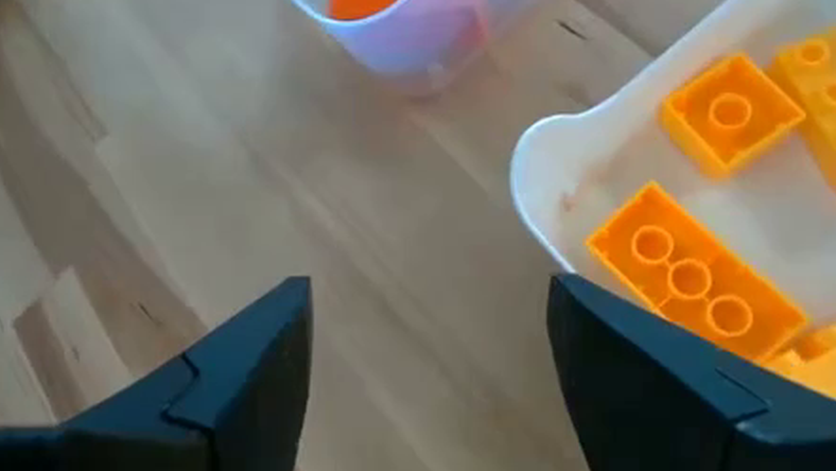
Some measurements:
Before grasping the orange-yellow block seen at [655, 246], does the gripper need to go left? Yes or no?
no
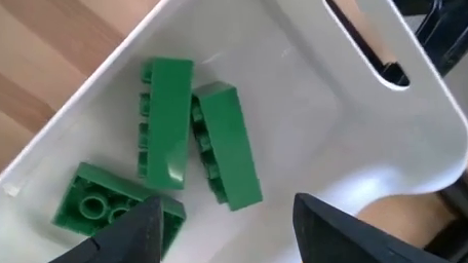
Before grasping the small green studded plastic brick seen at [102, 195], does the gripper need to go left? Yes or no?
yes
